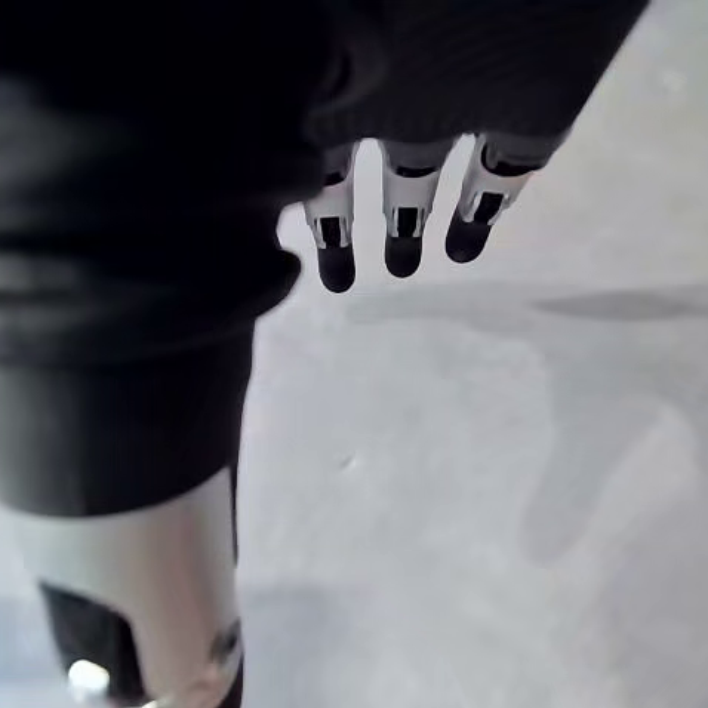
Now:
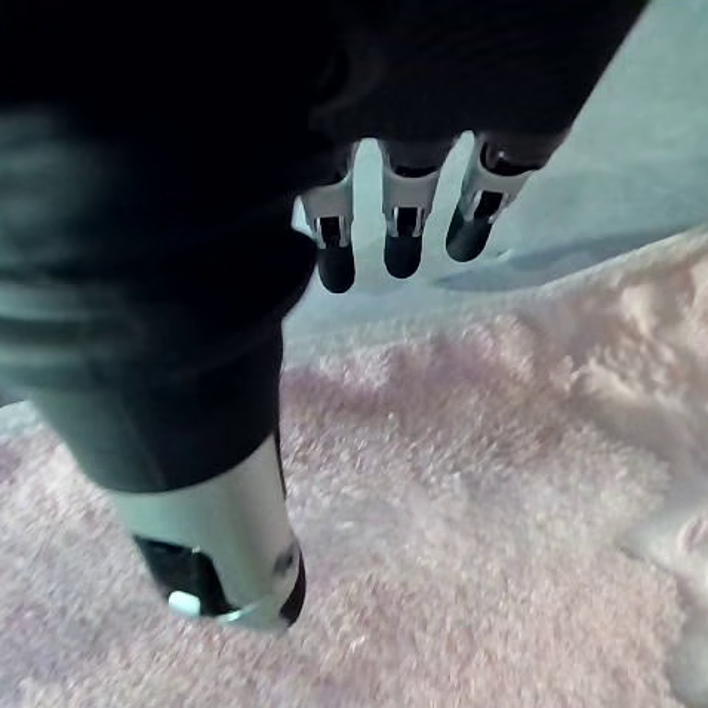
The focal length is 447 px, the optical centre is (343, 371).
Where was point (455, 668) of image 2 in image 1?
out of view
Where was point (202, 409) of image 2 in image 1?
on the gripper
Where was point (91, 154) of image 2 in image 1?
on the gripper
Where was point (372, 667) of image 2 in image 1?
out of view
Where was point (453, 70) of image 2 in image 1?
on the gripper
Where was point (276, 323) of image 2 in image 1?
on the gripper
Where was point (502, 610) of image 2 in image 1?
out of view
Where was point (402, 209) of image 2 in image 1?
on the gripper
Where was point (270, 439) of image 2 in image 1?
on the gripper
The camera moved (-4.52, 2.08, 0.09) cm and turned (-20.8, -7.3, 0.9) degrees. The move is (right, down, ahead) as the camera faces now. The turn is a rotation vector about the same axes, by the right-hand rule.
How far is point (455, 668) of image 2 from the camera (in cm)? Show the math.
In image 1: out of view, so can't triangulate
Estimated depth ≈ 15.5 cm
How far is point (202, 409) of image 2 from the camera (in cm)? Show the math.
In image 1: it moves with the camera, so can't triangulate
Estimated depth ≈ 5.9 cm
